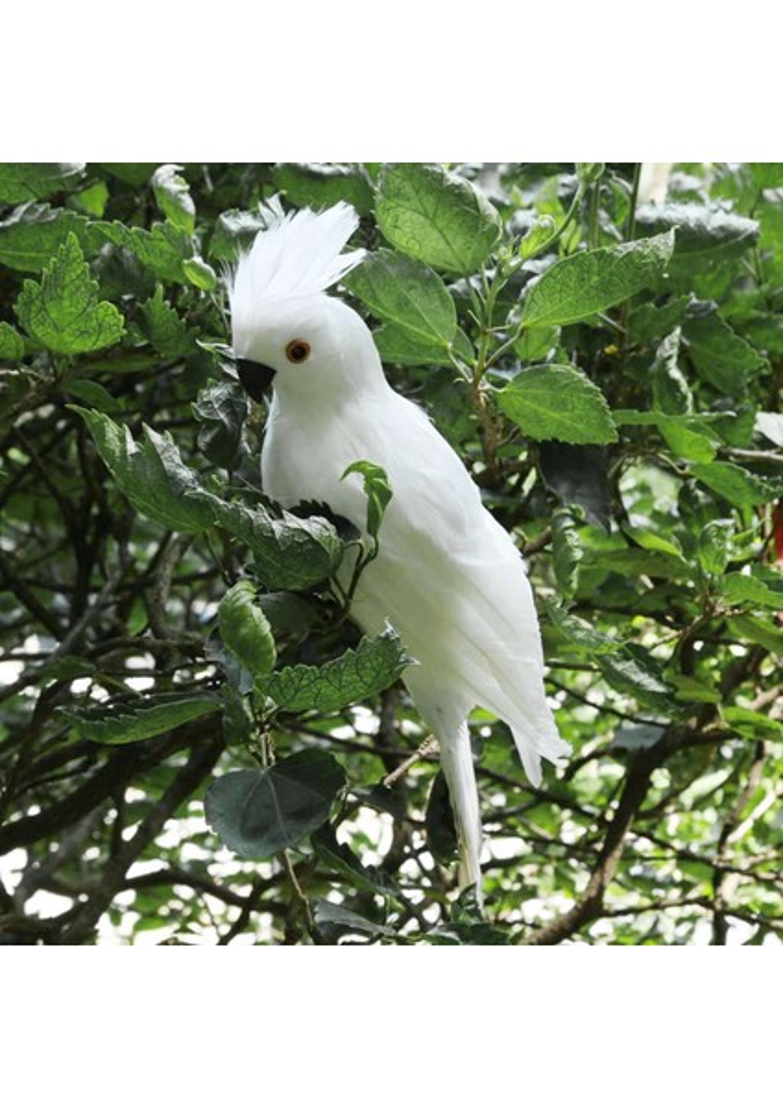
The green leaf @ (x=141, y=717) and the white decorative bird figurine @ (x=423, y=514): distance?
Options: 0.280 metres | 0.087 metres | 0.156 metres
0.156 metres
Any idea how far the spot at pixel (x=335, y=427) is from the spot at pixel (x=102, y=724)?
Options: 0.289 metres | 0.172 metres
0.172 metres
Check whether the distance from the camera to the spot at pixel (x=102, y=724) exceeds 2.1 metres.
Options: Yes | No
No
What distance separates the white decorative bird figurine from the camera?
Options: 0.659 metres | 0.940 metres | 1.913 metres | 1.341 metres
0.940 metres
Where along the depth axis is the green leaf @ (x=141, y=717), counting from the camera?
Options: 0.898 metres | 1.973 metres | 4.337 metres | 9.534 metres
0.898 metres
